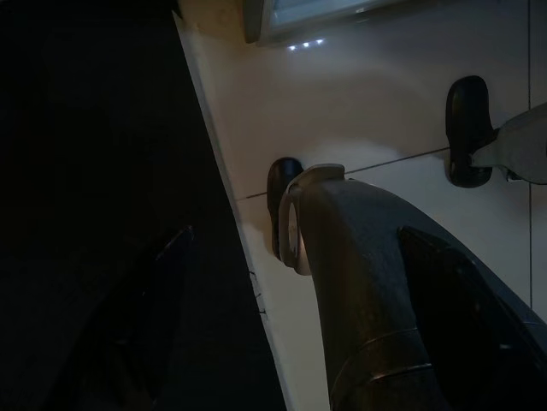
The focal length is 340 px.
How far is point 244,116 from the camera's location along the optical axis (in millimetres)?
567

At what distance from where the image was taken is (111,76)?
532 mm

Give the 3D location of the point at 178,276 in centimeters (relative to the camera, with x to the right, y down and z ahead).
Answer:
(-2.8, 2.0, 9.7)

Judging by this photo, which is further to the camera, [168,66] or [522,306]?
[168,66]

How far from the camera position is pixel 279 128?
0.577 m

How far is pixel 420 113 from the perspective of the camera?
0.585m

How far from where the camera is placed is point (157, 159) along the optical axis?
56.7cm

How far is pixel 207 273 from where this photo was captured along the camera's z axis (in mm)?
623

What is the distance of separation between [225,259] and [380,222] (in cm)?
48.1

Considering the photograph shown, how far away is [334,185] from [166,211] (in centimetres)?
42.5

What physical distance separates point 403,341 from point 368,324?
14mm

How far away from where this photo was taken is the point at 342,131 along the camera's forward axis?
0.585 metres

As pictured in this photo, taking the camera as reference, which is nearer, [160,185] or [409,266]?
[409,266]

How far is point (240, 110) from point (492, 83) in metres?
0.432

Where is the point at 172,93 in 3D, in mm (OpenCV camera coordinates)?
(-166, -177, 544)

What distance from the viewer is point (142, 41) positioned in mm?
523

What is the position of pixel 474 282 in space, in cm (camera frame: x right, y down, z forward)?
(4.4, 1.7, 7.5)

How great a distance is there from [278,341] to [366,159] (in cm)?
39.2

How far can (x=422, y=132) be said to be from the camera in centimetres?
59.4

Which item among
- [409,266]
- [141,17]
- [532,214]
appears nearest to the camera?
[409,266]

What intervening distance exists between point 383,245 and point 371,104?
0.483m

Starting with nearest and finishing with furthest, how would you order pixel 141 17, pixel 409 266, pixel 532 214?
pixel 409 266 < pixel 141 17 < pixel 532 214
